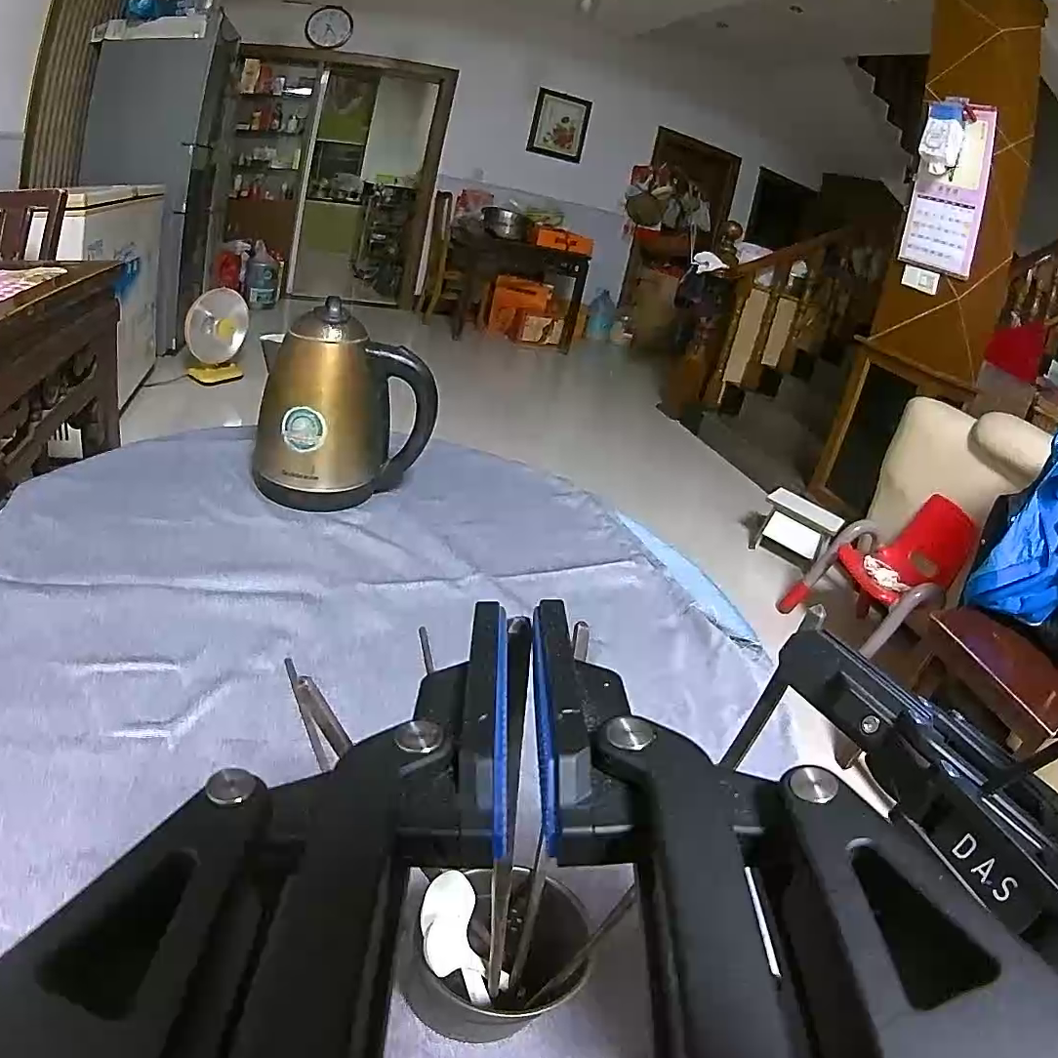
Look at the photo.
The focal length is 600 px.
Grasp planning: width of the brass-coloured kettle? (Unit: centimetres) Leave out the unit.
20.9

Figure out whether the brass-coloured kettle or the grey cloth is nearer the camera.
grey cloth

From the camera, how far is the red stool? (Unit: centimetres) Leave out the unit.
148.9

